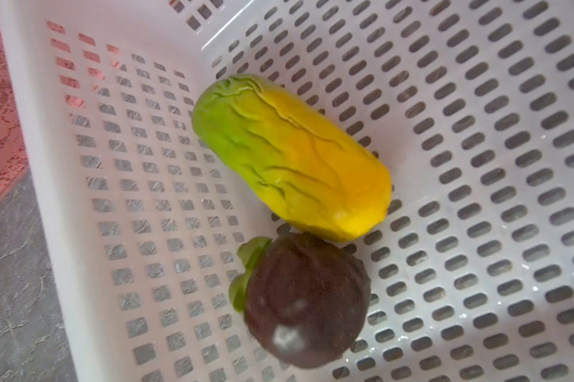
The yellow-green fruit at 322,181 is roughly 5 centimeters across.
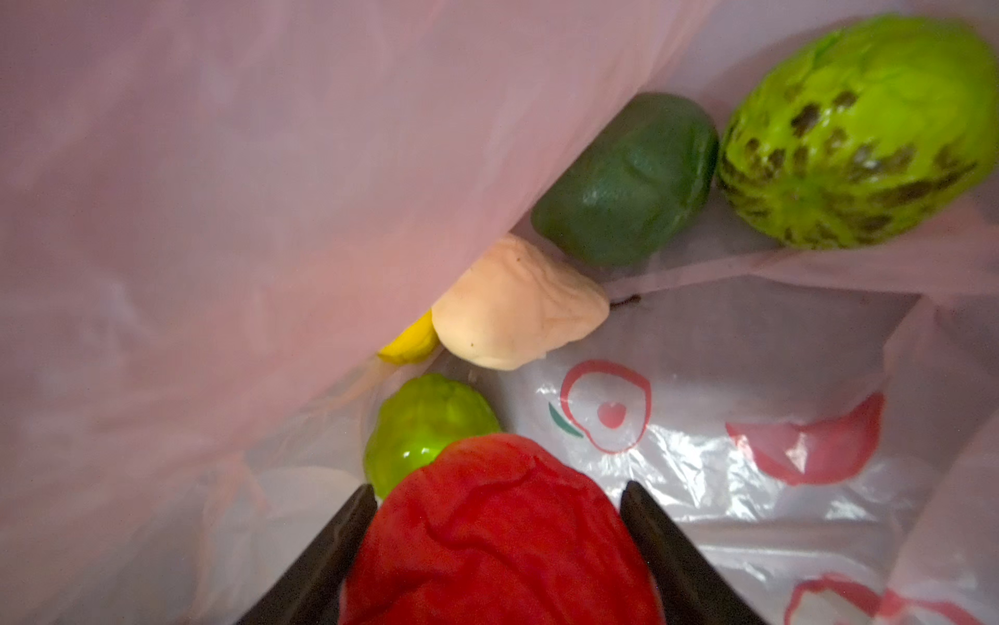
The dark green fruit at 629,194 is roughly 5 centimeters across.
